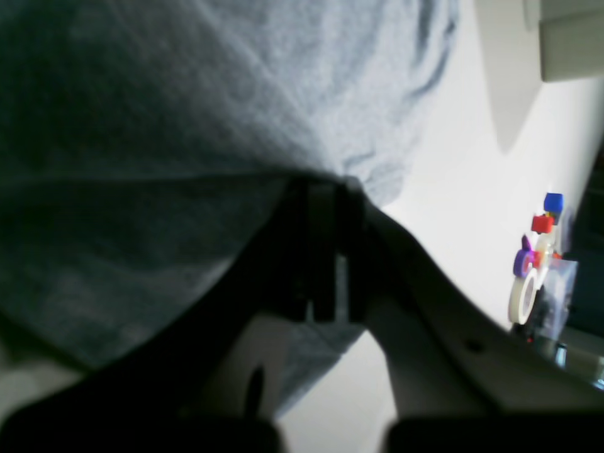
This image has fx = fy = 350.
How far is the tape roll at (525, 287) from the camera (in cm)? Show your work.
Actual span ≈ 10.3 cm
Opposite edges: (517, 323), (528, 272)
Span in pixels = √((528 − 517)² + (323 − 272)²) = 52 px
Depth = focal length × actual span ÷ span in pixels = 350 × 10.3 ÷ 52 = 69.3 cm
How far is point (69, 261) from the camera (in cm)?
11.3
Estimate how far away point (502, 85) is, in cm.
42.2
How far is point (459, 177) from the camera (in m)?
0.380
